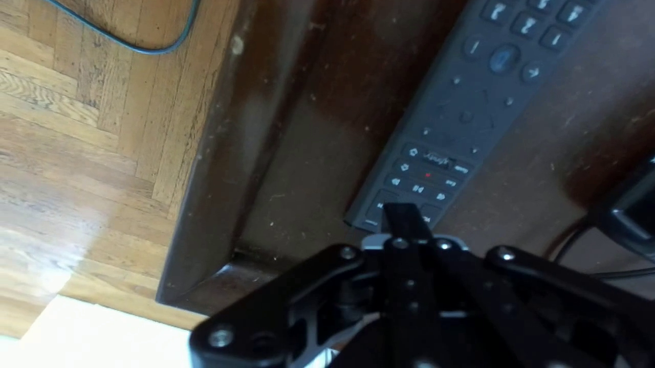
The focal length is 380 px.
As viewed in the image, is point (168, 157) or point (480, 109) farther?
point (168, 157)

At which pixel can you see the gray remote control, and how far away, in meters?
(458,120), 0.166 meters

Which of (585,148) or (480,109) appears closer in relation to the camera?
(480,109)

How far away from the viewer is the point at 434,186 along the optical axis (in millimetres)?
187

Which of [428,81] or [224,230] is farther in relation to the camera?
[224,230]

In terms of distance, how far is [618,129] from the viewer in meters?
0.19

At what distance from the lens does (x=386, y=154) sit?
0.588ft

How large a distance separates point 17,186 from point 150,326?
24.48 inches

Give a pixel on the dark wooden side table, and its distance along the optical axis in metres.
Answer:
[302, 199], 0.214 metres

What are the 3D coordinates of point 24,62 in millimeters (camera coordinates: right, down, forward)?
(-680, -274, 836)

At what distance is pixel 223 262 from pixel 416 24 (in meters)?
0.17

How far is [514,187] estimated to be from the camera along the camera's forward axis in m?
0.21

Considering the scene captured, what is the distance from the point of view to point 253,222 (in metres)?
0.22

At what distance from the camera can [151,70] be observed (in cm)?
84.4

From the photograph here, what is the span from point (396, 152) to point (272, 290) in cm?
9.8

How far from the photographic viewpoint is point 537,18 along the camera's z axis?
0.472ft

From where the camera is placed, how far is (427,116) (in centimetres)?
16.5

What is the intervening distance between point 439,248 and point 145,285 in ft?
4.38

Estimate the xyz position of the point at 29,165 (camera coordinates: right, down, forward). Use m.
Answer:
(-0.790, -0.052, 0.987)
